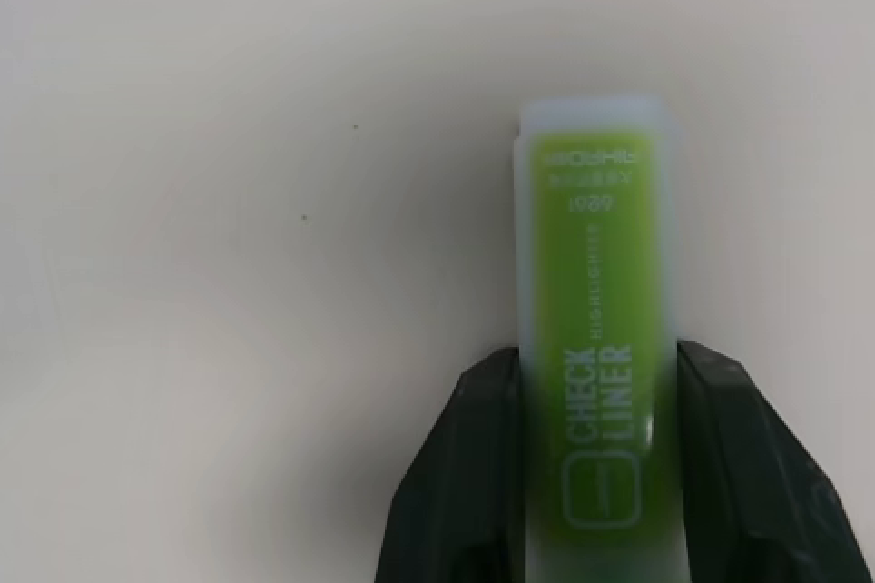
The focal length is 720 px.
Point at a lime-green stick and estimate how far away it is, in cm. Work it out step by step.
Pixel: (599, 271)
Opposite edges: (526, 383), (674, 373)
Size in pixels = √((674 - 526)² + (383 - 373)²) = 148 px
Actual size ≈ 2.2 cm
Distance from the camera = focal length · actual size / size in pixels = 720 · 2.2 / 148 = 10.7 cm
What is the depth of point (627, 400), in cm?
10.5
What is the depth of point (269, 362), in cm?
12.4
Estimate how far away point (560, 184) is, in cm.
10.7
